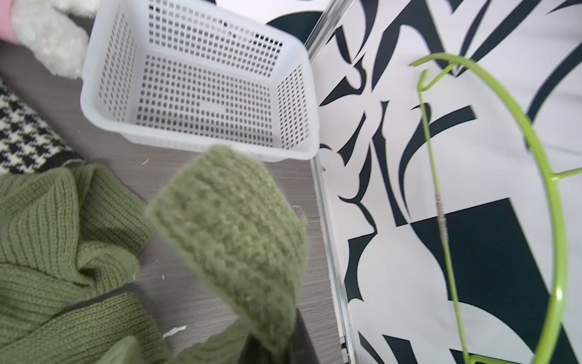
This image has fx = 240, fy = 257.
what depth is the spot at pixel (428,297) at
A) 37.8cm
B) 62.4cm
A
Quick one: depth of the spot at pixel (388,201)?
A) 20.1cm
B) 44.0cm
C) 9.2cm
B
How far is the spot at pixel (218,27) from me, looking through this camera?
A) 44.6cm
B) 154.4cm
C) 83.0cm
A
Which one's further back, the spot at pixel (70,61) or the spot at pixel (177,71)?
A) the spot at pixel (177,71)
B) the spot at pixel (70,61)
A
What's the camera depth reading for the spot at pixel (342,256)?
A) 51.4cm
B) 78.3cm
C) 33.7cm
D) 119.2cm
A
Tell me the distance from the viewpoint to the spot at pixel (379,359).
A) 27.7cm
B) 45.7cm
B
